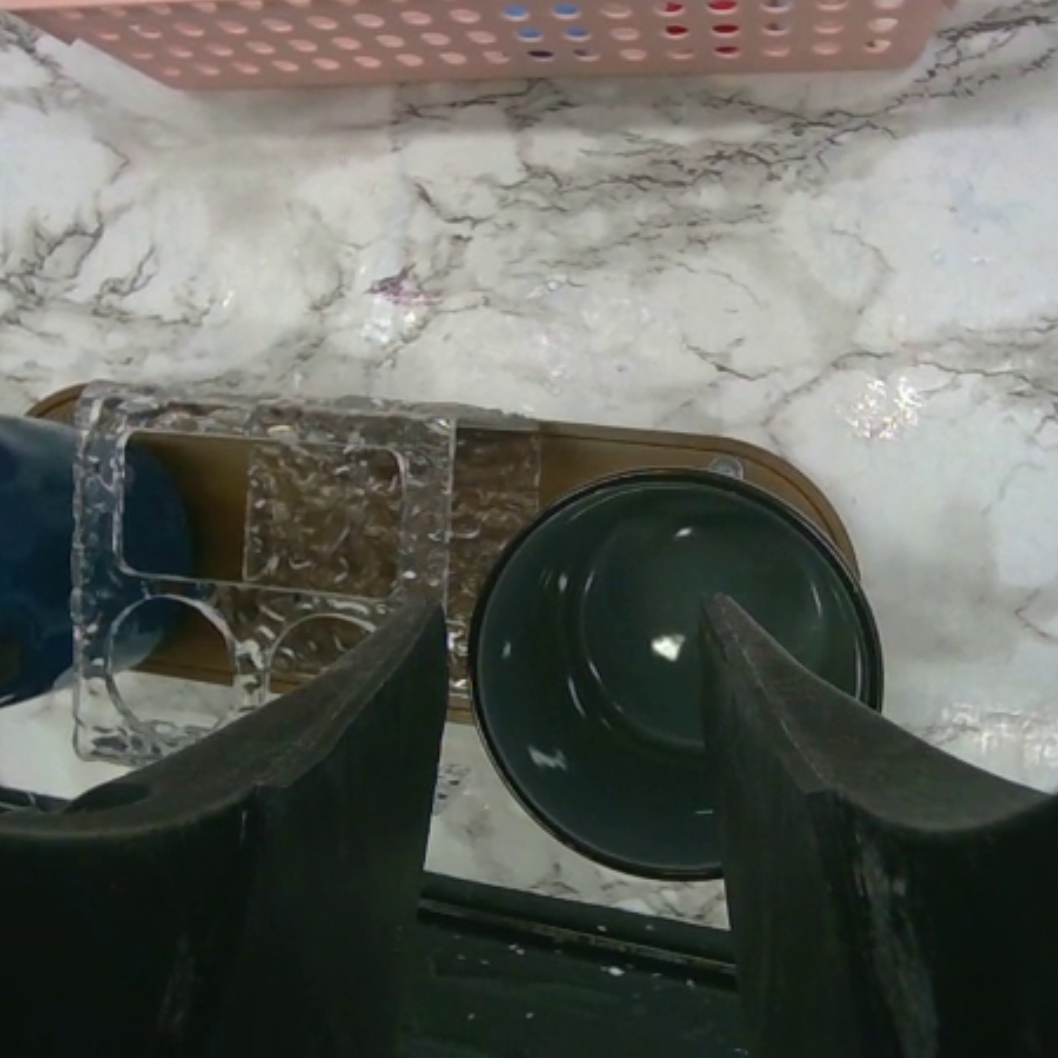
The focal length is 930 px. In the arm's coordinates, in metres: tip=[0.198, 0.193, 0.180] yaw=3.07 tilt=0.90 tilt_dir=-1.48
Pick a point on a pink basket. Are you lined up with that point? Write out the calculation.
Pink basket: pixel (205, 10)
Where the gripper would land, going straight down: (658, 579)
Gap right in the picture: about -0.125 m
Gap up in the picture: about 0.161 m
Picture right, in the arm's axes = (cos(yaw), sin(yaw)) = (cos(3.07), sin(3.07)) = (-0.997, 0.072)
Picture up, in the arm's axes = (-sin(yaw), cos(yaw)) = (-0.072, -0.997)
Move = gap right * picture right + gap up * picture up = -0.125 * (-0.997, 0.072) + 0.161 * (-0.072, -0.997) = (0.113, -0.170) m
Target = tip + move = (0.198, 0.193) + (0.113, -0.170) = (0.311, 0.023) m
Length of the move = sqrt(0.113^2 + (-0.170)^2) = 0.204 m
Lined up (within 0.02 m)? 0.204 >= 0.02, so no
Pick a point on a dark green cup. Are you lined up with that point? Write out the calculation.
Dark green cup: pixel (586, 668)
Where the gripper would land, going straight down: (658, 579)
Gap right in the picture: about -0.019 m
Gap up in the picture: about -0.023 m
Picture right, in the arm's axes = (cos(yaw), sin(yaw)) = (cos(3.07), sin(3.07)) = (-0.997, 0.072)
Picture up, in the arm's axes = (-sin(yaw), cos(yaw)) = (-0.072, -0.997)
Move = gap right * picture right + gap up * picture up = -0.019 * (-0.997, 0.072) + (-0.023) * (-0.072, -0.997) = (0.021, 0.022) m
Target = tip + move = (0.198, 0.193) + (0.021, 0.022) = (0.219, 0.215) m
Length of the move = sqrt(0.021^2 + 0.022^2) = 0.030 m
Lined up (within 0.02 m)? 0.030 >= 0.02, so no
